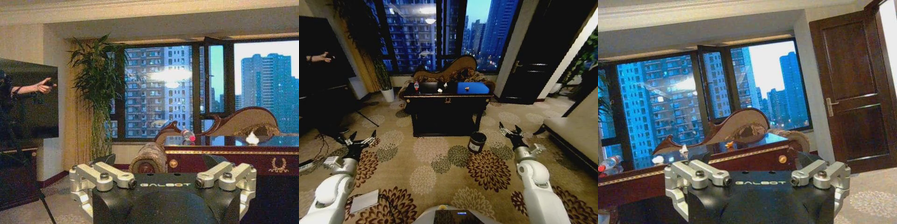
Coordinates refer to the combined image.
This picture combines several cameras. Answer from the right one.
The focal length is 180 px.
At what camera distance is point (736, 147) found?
1.00 meters

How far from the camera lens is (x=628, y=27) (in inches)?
82.26

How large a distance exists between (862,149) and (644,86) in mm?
3383

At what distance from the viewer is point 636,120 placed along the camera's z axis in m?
3.04

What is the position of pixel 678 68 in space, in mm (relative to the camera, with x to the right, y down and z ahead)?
(-1171, -773, 3161)

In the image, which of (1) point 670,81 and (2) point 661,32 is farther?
(1) point 670,81

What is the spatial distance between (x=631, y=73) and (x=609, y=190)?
2755 millimetres

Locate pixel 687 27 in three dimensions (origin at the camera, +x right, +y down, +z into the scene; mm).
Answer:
(-751, -1092, 2327)

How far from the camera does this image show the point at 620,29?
2.08 metres

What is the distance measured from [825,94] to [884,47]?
86.4 centimetres

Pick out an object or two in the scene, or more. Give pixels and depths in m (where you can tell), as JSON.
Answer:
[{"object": "wad", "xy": [683, 150]}, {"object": "bottle", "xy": [607, 164], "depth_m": 1.006}]

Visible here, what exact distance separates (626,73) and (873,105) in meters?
3.68

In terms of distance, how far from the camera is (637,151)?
119.67 inches

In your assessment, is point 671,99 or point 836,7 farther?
point 671,99

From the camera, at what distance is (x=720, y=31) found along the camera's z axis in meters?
2.62

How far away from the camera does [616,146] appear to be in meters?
2.98

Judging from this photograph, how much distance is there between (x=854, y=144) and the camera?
2.24 metres
